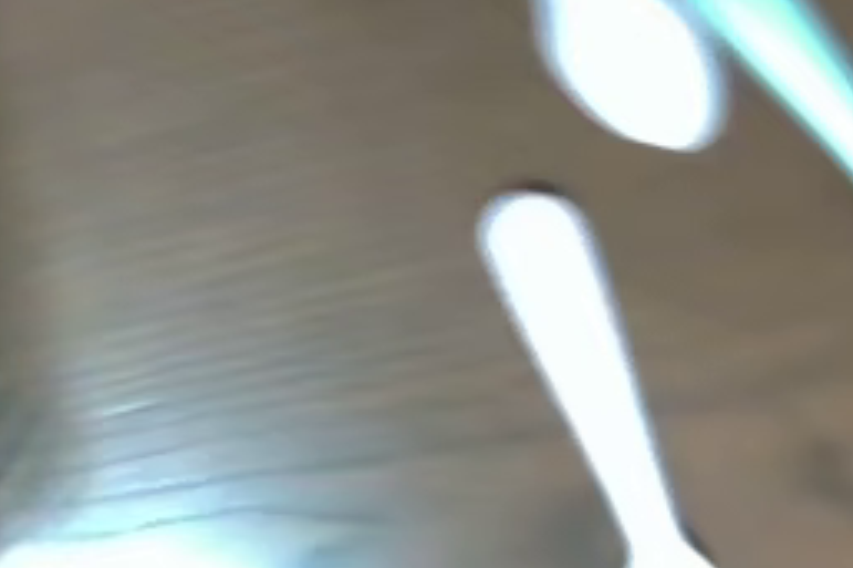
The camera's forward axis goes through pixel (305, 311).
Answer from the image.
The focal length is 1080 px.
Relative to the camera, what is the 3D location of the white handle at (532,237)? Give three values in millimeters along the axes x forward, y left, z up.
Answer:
[295, -62, 20]
